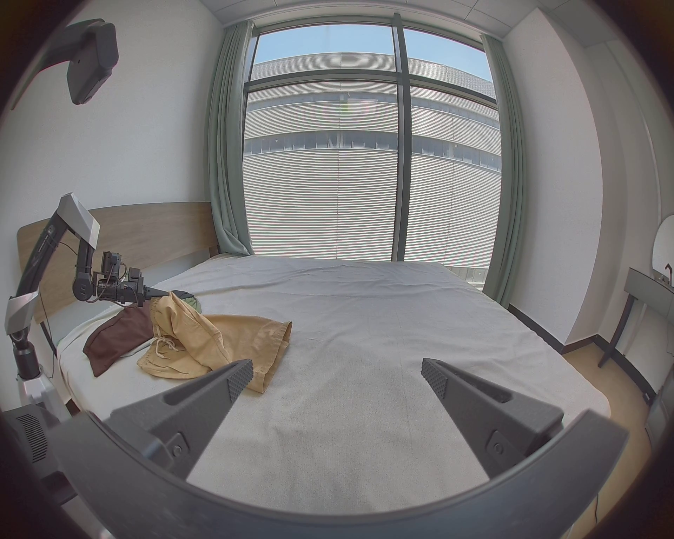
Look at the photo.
1. Quick one: depth of the point at (467, 275)?
[A] 1.44 meters [B] 2.50 meters
[A] 1.44 meters
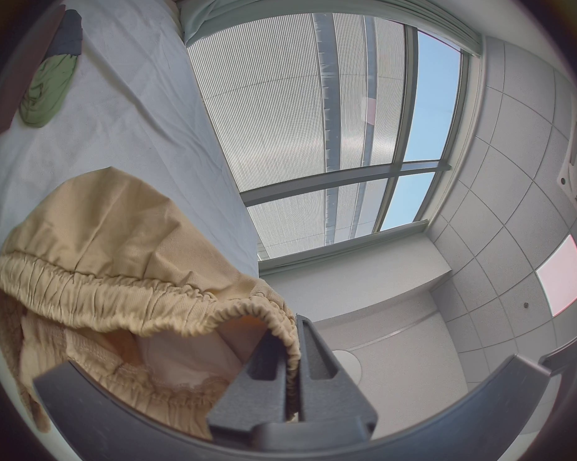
2. Quick one: depth of the point at (401, 327)?
[A] 4.61 meters [B] 2.98 meters [C] 1.92 meters
[C] 1.92 meters
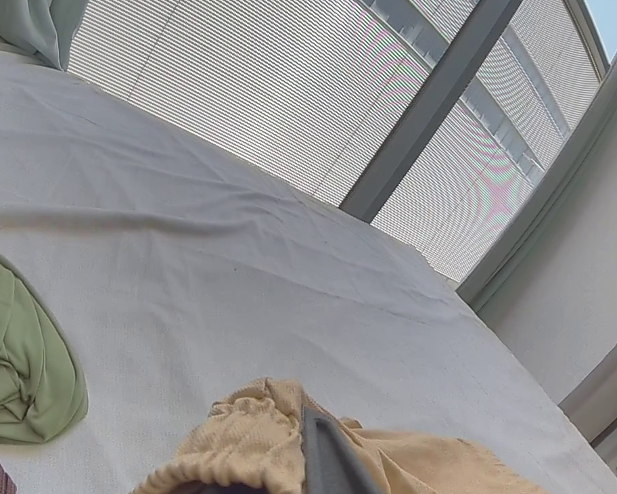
3. Quick one: depth of the point at (560, 199)?
[A] 0.54 meters [B] 3.24 meters [C] 0.98 meters [D] 1.78 meters
[D] 1.78 meters
